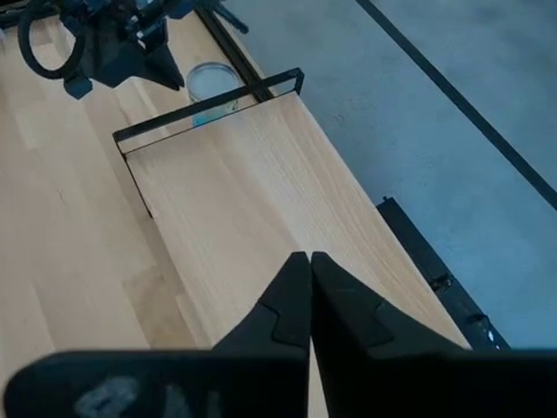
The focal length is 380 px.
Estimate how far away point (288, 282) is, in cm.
8.2
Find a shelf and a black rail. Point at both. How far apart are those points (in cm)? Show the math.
Shelf: at (245, 187), depth: about 36.4 cm
Black rail: at (210, 102), depth: about 36.5 cm
Offset in the image plane: about 8.9 cm
Depth offset = 36.5 - 36.4 = 0.1 cm
Distance = sqrt(offset in the image plane^2 + depth offset^2) = sqrt(8.9^2 + 0.1^2) = 8.9 cm
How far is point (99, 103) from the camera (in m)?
0.569
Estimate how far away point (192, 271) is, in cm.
32.7
